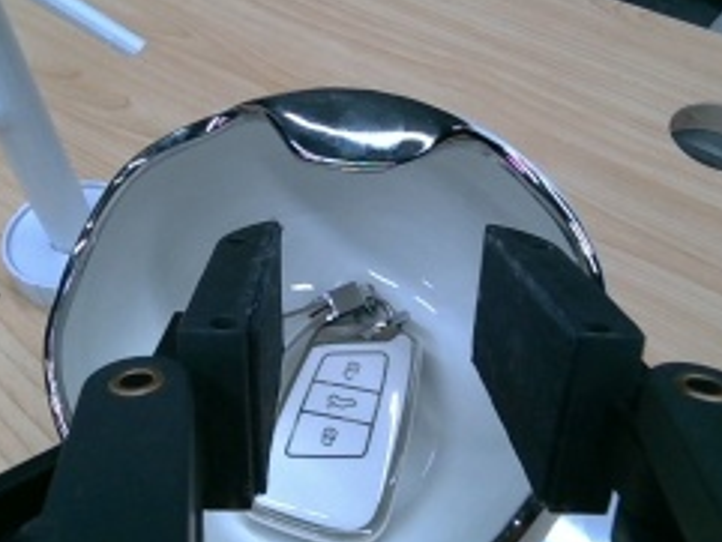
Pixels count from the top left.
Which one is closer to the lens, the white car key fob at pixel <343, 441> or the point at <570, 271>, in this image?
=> the point at <570, 271>
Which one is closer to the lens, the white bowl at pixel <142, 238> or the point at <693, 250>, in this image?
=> the white bowl at pixel <142, 238>
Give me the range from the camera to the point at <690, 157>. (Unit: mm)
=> 334 millimetres
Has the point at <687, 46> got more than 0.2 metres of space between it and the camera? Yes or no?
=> yes
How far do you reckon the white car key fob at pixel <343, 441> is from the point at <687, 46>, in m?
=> 0.311 metres
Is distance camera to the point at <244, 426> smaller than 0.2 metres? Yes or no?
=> yes
